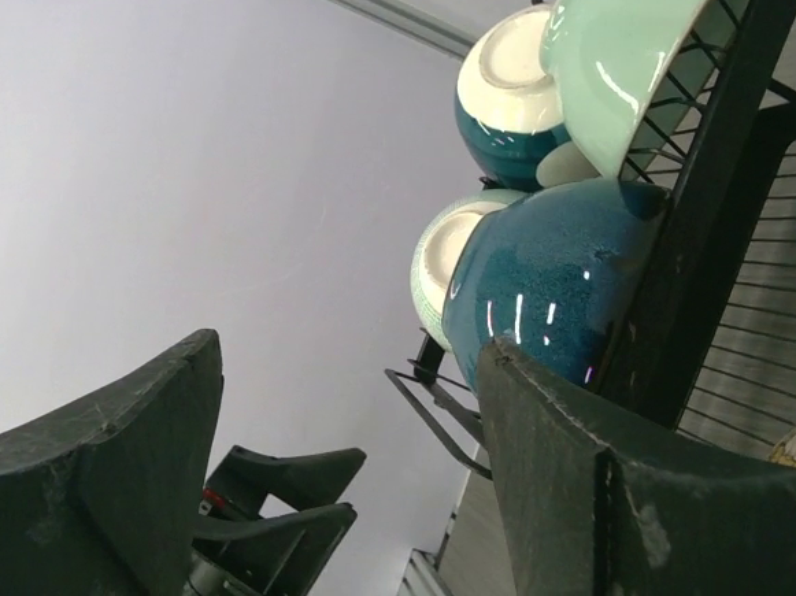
<question>Tell me which way, left or right, the TCP should go for the rack at (x=740, y=304).</question>
<answer>From what I can see, right.</answer>
<question>I need the approach-axis distance from the fingertips to the rack at (x=740, y=304).</question>
<answer>Roughly 20.2 centimeters ahead of the tips.</answer>
